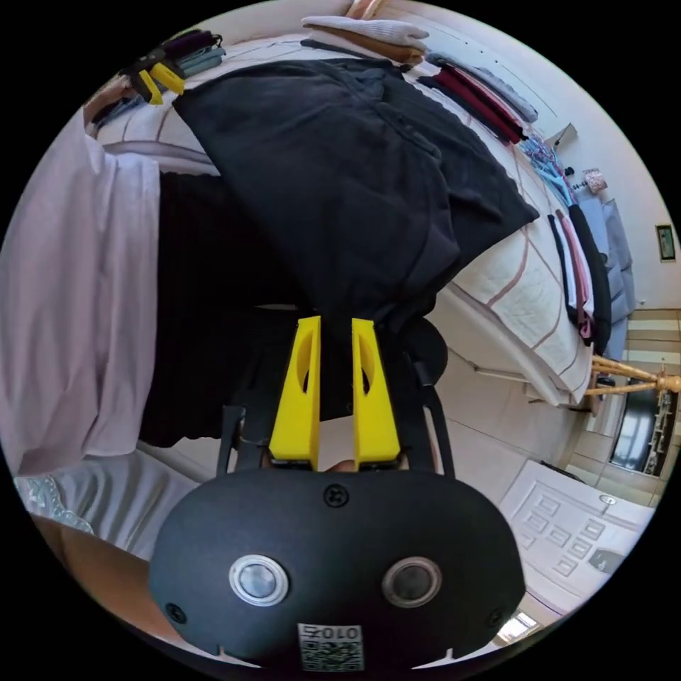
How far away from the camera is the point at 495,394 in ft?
3.06

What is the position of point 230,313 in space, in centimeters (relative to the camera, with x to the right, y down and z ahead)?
(-12.6, -3.7, 20.4)

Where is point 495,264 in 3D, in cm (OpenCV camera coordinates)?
(24.4, -12.7, 24.1)

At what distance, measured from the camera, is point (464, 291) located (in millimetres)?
297

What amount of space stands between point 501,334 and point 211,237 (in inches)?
20.24

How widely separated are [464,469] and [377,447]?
1.30m

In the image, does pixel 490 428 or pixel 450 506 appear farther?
pixel 490 428

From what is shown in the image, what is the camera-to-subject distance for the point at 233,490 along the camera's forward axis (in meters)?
0.04

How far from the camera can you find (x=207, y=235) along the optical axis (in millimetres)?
158

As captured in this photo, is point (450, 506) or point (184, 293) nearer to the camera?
point (450, 506)

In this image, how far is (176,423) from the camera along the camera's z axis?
170mm

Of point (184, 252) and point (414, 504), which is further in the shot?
point (184, 252)

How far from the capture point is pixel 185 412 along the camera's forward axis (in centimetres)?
17.4

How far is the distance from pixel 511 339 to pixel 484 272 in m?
0.19

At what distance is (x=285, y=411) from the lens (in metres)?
0.07

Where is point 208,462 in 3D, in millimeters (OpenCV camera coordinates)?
(-588, 520, 677)

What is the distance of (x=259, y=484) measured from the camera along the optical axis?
1.79 inches

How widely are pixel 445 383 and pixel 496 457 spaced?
0.81 meters

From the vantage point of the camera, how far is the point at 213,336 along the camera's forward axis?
0.610ft

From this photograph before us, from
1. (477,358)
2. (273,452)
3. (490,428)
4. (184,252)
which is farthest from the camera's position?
(490,428)

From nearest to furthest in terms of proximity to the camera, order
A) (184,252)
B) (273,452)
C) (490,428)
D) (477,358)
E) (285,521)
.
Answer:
(285,521), (273,452), (184,252), (477,358), (490,428)

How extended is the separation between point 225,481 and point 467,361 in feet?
3.49

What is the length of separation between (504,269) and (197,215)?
423 mm
